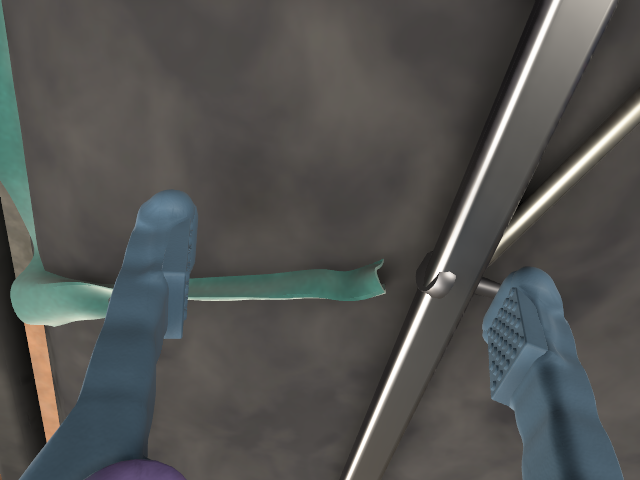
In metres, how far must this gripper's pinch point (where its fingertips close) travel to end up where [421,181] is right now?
0.042

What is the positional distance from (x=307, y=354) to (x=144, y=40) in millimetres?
144

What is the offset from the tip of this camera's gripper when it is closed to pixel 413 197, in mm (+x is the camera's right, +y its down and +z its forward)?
(26, -24, 15)

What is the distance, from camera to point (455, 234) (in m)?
0.142

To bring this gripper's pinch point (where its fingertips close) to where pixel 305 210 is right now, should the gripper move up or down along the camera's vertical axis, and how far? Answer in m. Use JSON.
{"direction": "up", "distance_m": 0.020}

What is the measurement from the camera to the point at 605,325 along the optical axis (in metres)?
0.173

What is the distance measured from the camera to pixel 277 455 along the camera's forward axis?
22.9 centimetres

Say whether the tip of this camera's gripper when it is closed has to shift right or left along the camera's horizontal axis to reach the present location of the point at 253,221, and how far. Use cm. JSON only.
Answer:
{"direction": "left", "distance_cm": 3.6}

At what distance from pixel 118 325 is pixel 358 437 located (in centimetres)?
16.5

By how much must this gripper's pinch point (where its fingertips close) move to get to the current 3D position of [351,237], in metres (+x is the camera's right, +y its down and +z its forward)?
(0.003, -0.009, 0.024)

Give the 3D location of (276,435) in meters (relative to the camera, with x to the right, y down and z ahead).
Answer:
(-0.024, 0.109, 0.221)

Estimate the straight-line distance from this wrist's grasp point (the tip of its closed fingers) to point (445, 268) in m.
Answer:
0.040

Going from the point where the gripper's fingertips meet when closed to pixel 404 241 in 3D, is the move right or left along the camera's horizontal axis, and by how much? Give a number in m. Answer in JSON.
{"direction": "right", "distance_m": 0.024}

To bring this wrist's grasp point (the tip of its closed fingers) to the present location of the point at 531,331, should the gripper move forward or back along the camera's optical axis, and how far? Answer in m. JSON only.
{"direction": "back", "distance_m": 0.031}

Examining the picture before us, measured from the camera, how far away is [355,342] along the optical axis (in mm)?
185

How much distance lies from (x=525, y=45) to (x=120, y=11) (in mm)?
124

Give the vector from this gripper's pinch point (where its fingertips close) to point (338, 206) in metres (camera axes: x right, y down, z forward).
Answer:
(-0.002, -0.021, 0.018)

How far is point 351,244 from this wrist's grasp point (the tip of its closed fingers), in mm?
27

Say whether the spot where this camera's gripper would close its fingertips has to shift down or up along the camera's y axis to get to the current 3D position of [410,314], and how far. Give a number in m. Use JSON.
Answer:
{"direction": "down", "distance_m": 0.023}

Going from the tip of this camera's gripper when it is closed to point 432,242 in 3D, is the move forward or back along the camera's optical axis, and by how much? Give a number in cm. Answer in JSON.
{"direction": "forward", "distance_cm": 2.3}
